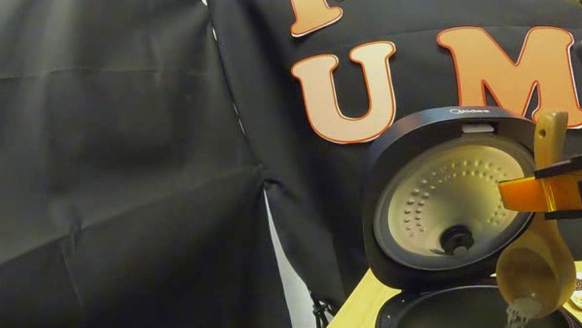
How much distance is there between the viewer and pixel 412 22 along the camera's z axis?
0.724m

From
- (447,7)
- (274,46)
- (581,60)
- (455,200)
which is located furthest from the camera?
(274,46)

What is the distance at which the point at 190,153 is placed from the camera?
85.5 centimetres

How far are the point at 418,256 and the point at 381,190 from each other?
133mm

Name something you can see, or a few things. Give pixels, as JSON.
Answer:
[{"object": "wooden spoon", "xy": [536, 271]}]

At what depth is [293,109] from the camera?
102.9cm

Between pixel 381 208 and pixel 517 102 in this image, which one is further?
pixel 517 102

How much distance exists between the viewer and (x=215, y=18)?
1.082m

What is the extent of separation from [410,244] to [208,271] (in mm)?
644

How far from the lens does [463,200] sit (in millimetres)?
312

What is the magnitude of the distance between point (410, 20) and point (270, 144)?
25.11 inches

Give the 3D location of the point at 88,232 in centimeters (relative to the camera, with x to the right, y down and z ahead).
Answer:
(-42.5, 13.2, 52.9)

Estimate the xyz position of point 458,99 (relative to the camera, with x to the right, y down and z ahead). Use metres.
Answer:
(0.404, -0.198, 0.680)

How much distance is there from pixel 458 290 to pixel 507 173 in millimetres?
193

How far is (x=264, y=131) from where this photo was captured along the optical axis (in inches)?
42.39

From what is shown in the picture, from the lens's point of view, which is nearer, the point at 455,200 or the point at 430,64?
the point at 455,200

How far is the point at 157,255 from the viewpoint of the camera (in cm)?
66.8

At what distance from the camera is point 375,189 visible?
29.9cm
